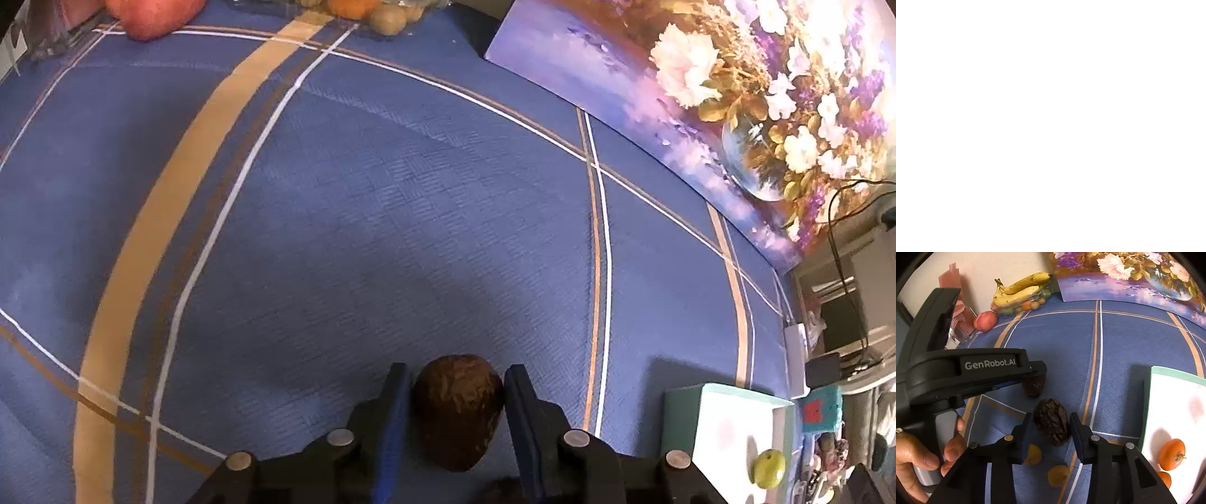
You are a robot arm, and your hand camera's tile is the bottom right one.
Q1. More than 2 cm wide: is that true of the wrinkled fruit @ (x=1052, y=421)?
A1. yes

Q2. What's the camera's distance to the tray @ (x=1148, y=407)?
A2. 8.4 cm

